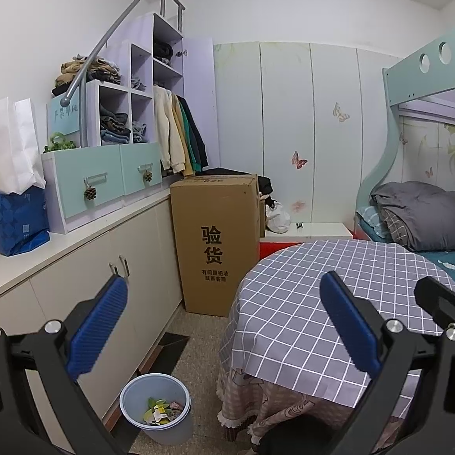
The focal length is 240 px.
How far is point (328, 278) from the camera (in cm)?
10.1
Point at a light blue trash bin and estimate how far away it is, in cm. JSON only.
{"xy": [160, 387], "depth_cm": 69.8}
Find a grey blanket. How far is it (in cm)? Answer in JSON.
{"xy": [427, 221], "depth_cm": 100.5}
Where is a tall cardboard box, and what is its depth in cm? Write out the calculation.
Position in the image: (215, 210)
Endpoints: (177, 247), (258, 245)
Apparent size = √((258 - 177)² + (247 - 245)²) = 81 px
Actual size ≈ 45.0 cm
Depth = focal length · actual size / apparent size = 240 · 45.0 / 81 = 133.3 cm
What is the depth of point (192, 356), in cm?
106.6
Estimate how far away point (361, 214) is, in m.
1.625
